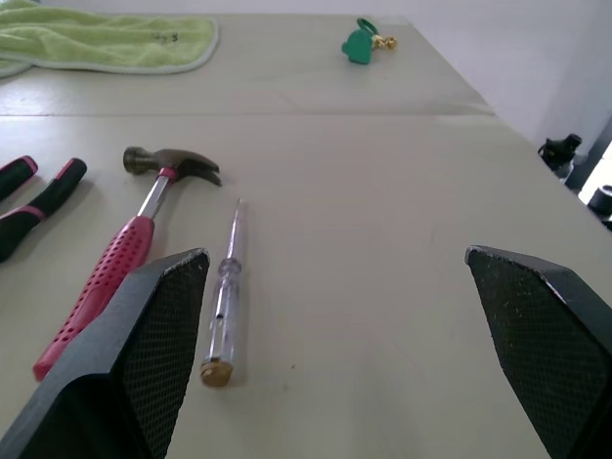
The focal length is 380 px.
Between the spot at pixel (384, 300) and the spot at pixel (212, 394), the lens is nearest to the spot at pixel (212, 394).
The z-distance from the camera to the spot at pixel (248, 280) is 19.8 cm.
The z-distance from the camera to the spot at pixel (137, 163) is 26.8 cm.
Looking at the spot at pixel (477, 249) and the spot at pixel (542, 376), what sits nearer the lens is the spot at pixel (542, 376).
